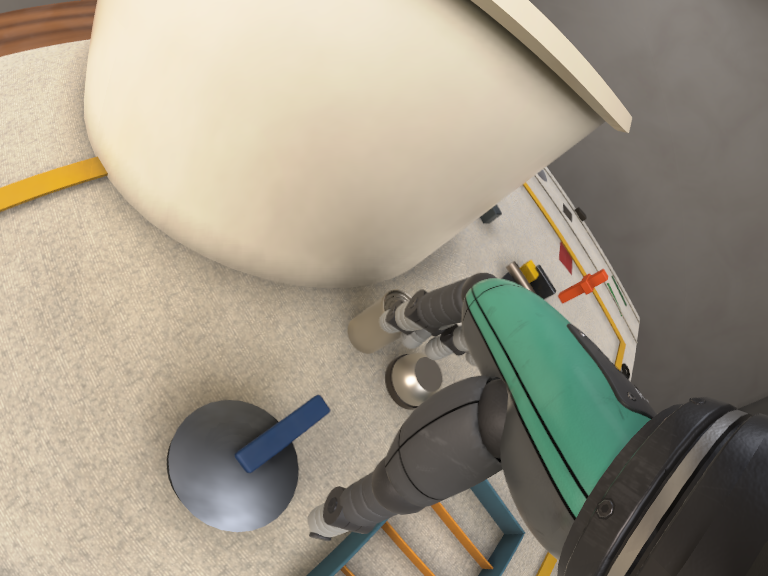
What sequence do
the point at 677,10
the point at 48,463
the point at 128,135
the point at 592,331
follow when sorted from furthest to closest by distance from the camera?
the point at 677,10 > the point at 592,331 > the point at 128,135 > the point at 48,463

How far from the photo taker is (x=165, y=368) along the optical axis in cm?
23.1

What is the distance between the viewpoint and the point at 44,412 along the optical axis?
16.6 cm

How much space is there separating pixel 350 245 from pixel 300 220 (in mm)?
48

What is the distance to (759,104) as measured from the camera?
1226 millimetres

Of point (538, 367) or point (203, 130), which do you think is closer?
point (538, 367)

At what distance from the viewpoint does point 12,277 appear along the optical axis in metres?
0.180

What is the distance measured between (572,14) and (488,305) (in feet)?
8.424

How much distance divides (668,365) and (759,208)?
1.240 m

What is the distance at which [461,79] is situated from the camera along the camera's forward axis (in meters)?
0.162

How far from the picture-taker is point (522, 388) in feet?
0.282

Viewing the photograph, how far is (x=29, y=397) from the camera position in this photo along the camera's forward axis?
16.3 cm

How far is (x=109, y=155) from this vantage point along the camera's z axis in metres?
0.236

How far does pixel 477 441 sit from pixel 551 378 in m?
0.025

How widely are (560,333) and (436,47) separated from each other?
131 mm

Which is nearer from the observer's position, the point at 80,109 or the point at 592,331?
the point at 80,109

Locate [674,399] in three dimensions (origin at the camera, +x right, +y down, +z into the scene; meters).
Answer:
(2.123, 0.815, 2.163)

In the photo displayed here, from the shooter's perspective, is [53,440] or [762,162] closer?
[53,440]

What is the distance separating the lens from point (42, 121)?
0.748 feet

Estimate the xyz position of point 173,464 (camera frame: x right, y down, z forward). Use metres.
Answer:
(-0.115, 0.097, 0.173)

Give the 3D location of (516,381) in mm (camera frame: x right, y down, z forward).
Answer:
(33, 23, 89)

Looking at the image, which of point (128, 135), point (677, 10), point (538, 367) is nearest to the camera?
point (538, 367)

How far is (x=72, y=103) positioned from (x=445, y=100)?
351 millimetres
